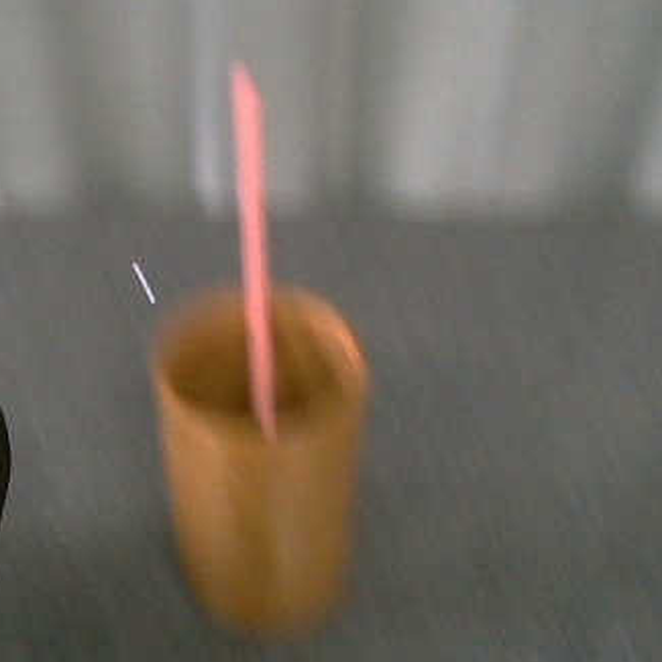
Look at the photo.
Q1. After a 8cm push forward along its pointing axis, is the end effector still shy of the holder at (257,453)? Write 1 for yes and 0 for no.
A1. 1

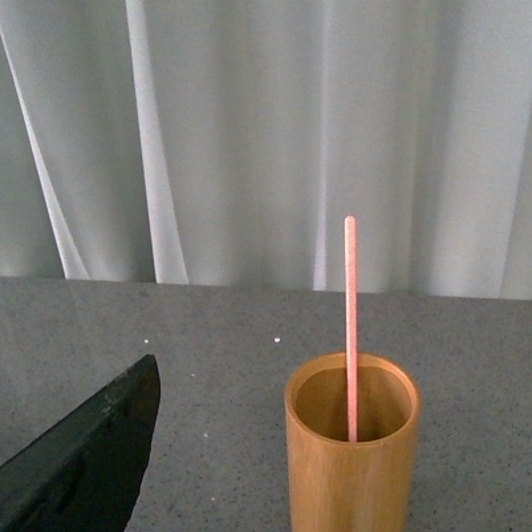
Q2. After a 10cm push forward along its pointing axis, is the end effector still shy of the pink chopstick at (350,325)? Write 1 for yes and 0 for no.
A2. 1

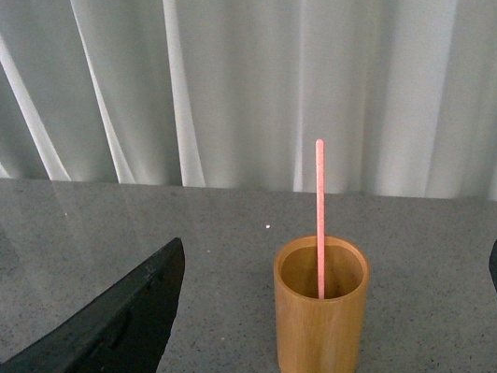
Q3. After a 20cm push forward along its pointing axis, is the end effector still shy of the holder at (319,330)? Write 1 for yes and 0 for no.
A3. 0

